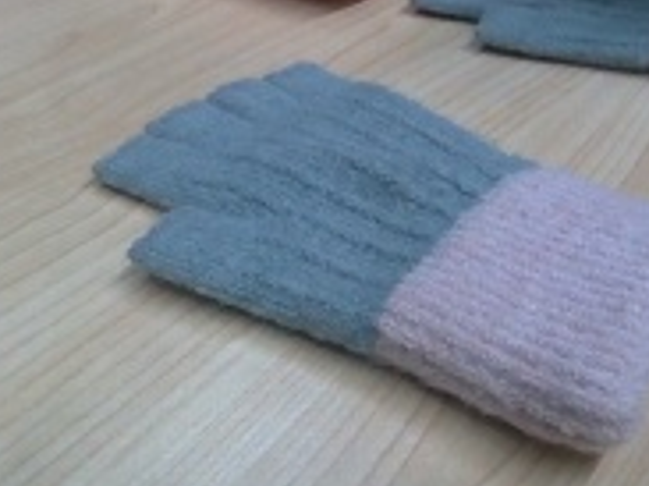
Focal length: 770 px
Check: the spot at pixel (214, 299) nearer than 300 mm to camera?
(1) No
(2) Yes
(2) Yes
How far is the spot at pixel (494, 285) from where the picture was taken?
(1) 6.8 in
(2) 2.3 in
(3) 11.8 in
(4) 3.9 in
(1) 6.8 in
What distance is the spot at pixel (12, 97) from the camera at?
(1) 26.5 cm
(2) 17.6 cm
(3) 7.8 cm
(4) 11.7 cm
(1) 26.5 cm
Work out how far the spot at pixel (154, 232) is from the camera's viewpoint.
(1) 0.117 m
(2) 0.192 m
(2) 0.192 m
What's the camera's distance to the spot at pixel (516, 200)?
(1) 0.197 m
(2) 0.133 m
(1) 0.197 m
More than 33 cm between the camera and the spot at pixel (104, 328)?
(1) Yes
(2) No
(2) No
